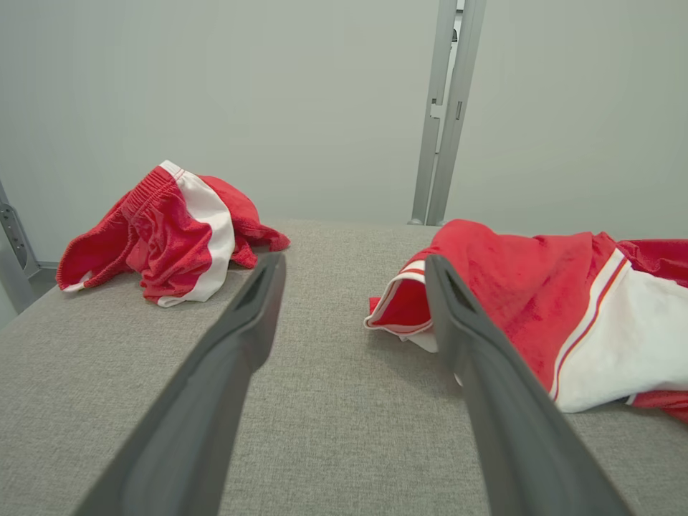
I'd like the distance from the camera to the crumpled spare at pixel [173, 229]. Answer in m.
approximately 0.290 m
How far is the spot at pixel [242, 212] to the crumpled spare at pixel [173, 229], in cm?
approximately 8.0 cm
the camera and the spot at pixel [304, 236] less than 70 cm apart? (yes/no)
yes
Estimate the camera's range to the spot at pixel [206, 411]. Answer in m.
approximately 0.063 m
